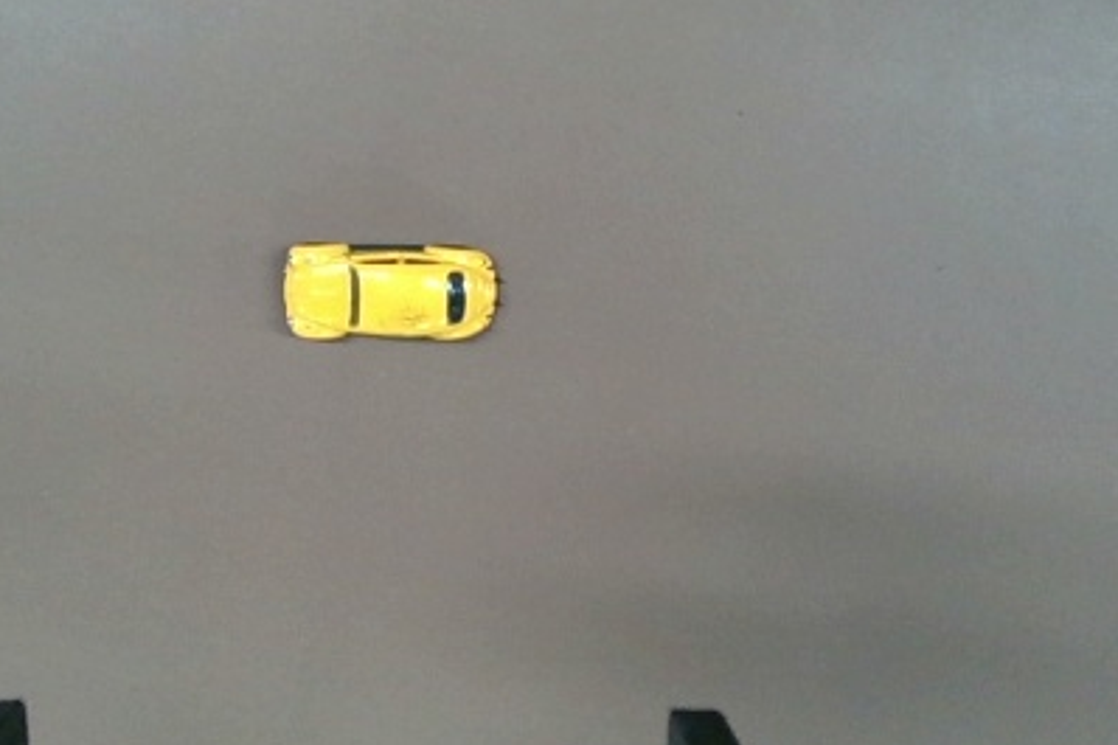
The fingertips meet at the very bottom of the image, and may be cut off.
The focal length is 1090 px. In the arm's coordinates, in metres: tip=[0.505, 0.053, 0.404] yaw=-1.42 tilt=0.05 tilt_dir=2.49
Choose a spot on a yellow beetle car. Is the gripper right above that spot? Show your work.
Yellow beetle car: pixel (344, 290)
Spot straight below the gripper: (426, 339)
Error right in the picture ≈ -0.040 m
Error up in the picture ≈ 0.026 m
Picture right, in the arm's axes = (cos(yaw), sin(yaw)) = (cos(-1.42), sin(-1.42)) = (0.150, -0.989)
Picture up, in the arm's axes = (-sin(yaw), cos(yaw)) = (0.989, 0.150)
Move = error right · picture right + error up · picture up = -0.040 · (0.150, -0.989) + 0.026 · (0.989, 0.150) = (0.020, 0.043) m
Goal = tip + move = (0.505, 0.053) + (0.020, 0.043) = (0.525, 0.096) m
Distance to move = √(0.020² + 0.043²) = 0.047 m
Lined up (within 0.02 m)? 0.047 ≥ 0.02, so no
